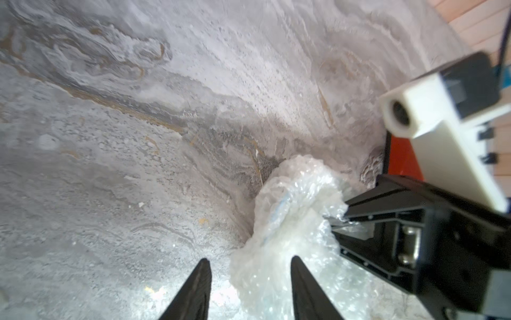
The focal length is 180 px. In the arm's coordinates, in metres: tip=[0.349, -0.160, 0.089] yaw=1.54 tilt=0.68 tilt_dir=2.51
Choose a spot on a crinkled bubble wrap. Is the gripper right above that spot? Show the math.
Crinkled bubble wrap: pixel (299, 197)
Going straight down, the gripper lands at: (216, 229)
Offset right in the picture ≈ 0.051 m
Offset up in the picture ≈ 0.030 m
Picture right, in the arm's axes = (cos(yaw), sin(yaw)) = (cos(1.54), sin(1.54)) = (0.031, 1.000)
Picture up, in the arm's axes = (-sin(yaw), cos(yaw)) = (-1.000, 0.031)
Move = offset right × picture right + offset up × picture up = 0.051 × (0.031, 1.000) + 0.030 × (-1.000, 0.031) = (-0.028, 0.052) m
Goal = tip + move = (0.349, -0.160) + (-0.028, 0.052) = (0.321, -0.108) m
Length of the move = √((-0.028)² + 0.052²) = 0.059 m
Lined up (within 0.02 m)? 0.059 ≥ 0.02, so no
